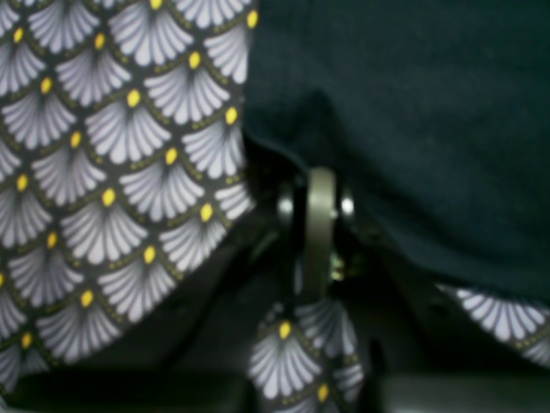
Q: How far is it from the spot at (463,97) over to the spot at (491,113), in inches? Digits only.
A: 0.5
Q: Point to any tablecloth.
A: (77,171)
Q: Tell me the distance from the camera to the spot at (56,28). [inches] Digits only.
A: 5.4
